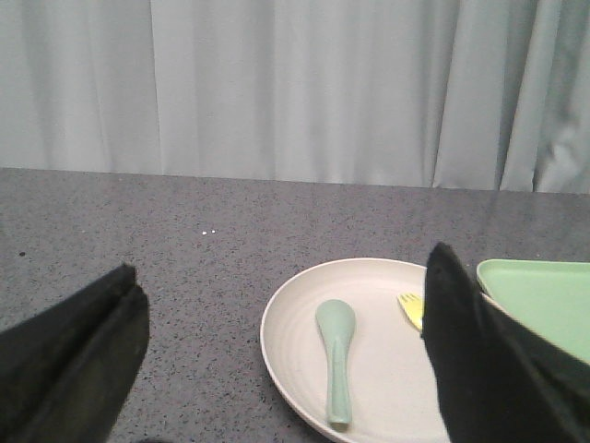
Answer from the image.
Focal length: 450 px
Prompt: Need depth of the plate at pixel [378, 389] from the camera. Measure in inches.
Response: ~14.4 inches.

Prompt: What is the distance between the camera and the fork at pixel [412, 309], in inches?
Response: ~17.3 inches.

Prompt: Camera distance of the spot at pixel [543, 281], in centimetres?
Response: ~50.7 centimetres.

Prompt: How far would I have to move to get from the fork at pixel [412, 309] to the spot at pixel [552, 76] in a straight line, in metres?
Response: ~0.471 metres.

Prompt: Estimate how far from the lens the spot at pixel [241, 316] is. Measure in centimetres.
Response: ~44.0 centimetres.

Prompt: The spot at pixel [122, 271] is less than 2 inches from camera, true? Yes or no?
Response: No.

